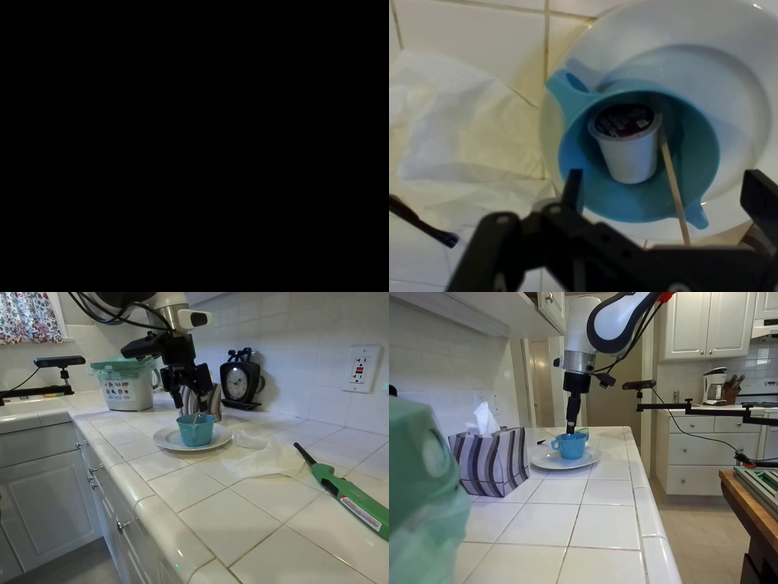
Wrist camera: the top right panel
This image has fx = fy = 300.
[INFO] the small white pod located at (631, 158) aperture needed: 43 mm
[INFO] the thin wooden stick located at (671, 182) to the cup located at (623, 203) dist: 37 mm
